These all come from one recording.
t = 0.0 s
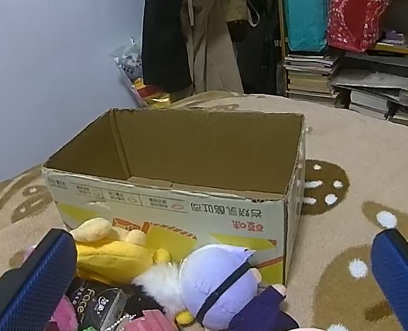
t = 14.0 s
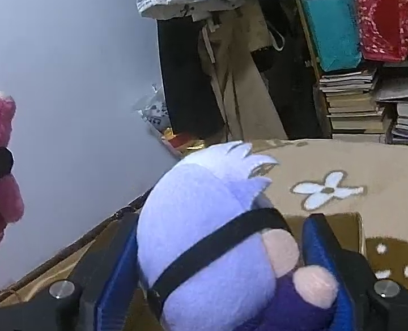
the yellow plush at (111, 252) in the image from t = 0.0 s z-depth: 10.5 inches
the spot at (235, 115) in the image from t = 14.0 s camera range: 50.6 inches
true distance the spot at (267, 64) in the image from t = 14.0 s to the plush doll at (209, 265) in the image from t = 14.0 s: 47.7 inches
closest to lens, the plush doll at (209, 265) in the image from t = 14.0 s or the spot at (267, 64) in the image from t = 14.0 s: the plush doll at (209, 265) in the image from t = 14.0 s
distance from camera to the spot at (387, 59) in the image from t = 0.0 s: 41.7 inches
